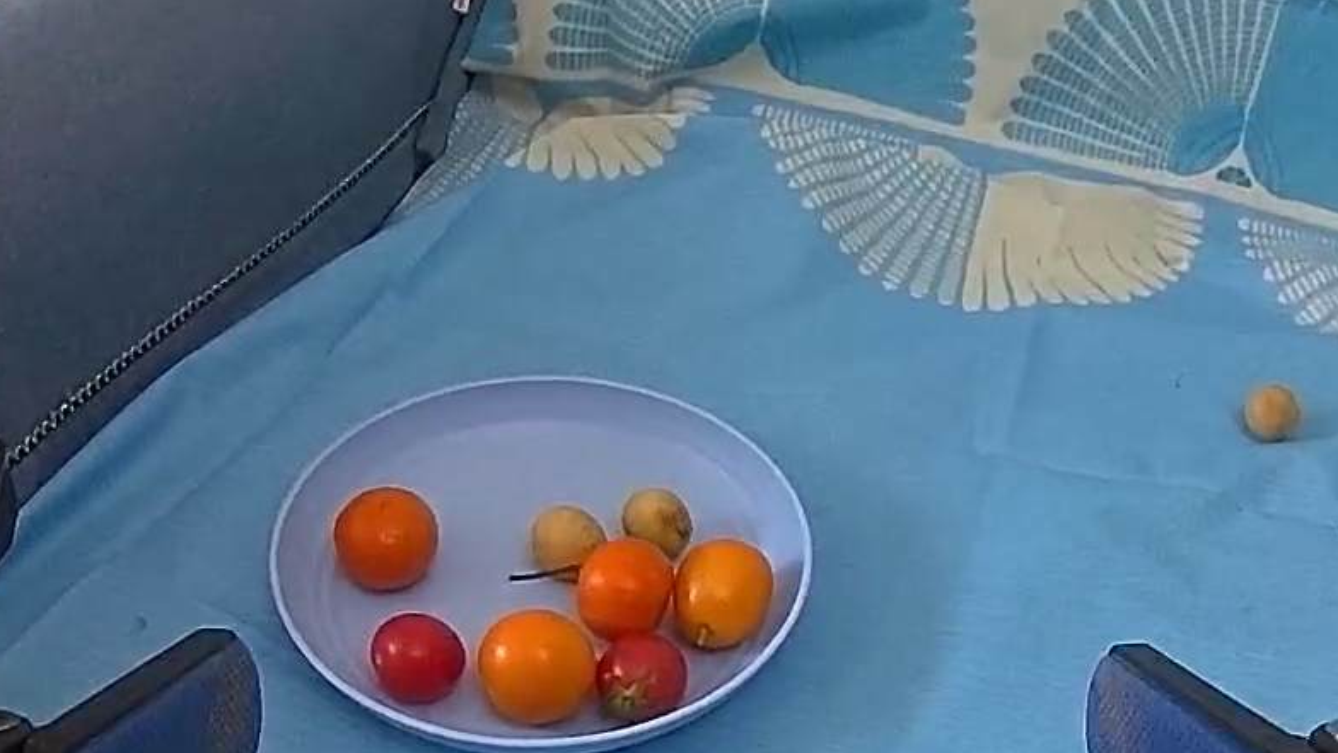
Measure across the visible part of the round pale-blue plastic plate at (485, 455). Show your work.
Actual size ≈ 19.1 cm
Edges: (272, 567), (809, 567)
Size in the image = 809 - 272 = 537 px
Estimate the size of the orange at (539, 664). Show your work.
Actual size ≈ 3.8 cm
Edges: (481, 684), (593, 647)
Size in the image = √((593 - 481)² + (684 - 647)²) = 118 px
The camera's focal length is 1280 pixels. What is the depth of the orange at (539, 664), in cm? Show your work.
Depth = focal length × actual size / size in the image = 1280 × 3.8 / 118 = 41.2 cm
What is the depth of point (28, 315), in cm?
45.8
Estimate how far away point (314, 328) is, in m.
0.585
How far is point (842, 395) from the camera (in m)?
0.566
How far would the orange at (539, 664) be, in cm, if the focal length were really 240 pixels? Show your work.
Depth = focal length × actual size / size in the image = 240 × 3.8 / 118 = 7.7 cm
